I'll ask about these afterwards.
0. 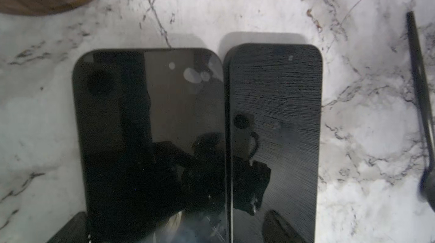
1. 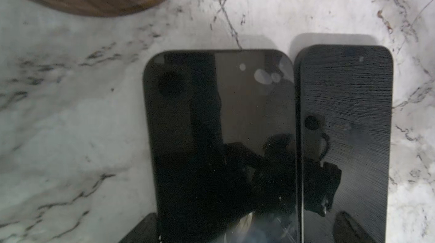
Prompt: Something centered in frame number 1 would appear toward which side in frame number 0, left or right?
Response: Left

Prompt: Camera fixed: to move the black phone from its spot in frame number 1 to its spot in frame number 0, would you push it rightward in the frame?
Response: No

